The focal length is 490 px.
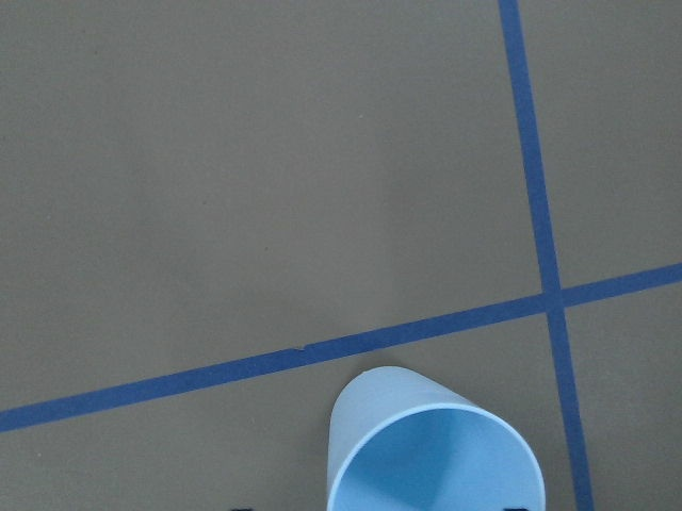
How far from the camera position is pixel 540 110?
0.821 feet

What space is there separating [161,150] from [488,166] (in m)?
0.158

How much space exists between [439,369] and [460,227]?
0.074 metres

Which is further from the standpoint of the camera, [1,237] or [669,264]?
[669,264]

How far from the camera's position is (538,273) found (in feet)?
0.840

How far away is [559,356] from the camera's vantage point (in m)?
0.261

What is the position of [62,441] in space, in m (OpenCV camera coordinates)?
(-0.130, 0.086, 0.230)

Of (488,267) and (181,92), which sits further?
(488,267)

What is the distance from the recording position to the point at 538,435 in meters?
0.262

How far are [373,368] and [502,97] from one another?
0.150 metres

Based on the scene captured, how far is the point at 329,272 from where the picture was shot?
9.51 inches

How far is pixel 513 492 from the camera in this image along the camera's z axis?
0.608 ft

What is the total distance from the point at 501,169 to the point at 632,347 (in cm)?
12.1

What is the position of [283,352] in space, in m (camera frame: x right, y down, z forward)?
(-0.028, 0.047, 0.241)

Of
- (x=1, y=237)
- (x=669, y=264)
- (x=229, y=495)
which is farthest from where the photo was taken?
(x=669, y=264)

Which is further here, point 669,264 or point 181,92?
point 669,264

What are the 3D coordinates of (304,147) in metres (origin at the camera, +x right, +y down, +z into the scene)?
(-0.018, -0.053, 0.236)

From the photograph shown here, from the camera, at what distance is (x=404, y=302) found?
24.8cm

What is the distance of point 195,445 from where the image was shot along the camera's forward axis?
0.782 feet

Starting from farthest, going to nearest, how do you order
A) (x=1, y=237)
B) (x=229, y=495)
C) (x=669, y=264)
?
(x=669, y=264) → (x=229, y=495) → (x=1, y=237)

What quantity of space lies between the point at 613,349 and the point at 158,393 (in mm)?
235

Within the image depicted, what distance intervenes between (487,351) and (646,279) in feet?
0.315

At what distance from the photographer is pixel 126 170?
226mm
